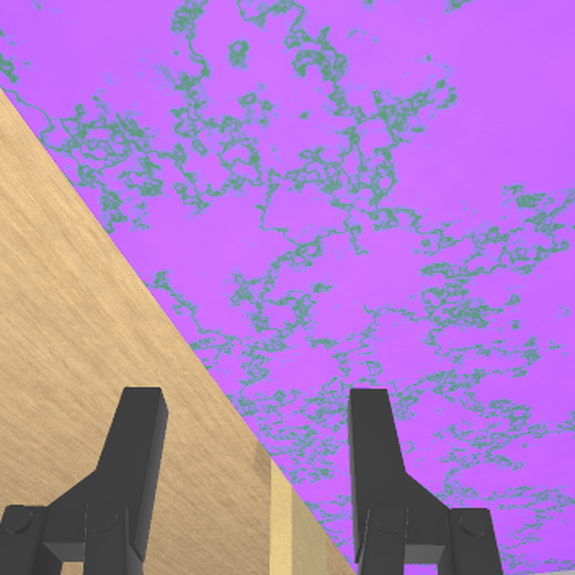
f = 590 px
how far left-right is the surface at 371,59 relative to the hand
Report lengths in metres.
Estimate: 0.049 metres right.
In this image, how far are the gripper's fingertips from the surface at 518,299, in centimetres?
Approximately 41.3 centimetres.
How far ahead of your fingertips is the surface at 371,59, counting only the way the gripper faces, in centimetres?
The surface at 371,59 is 26.1 centimetres ahead.
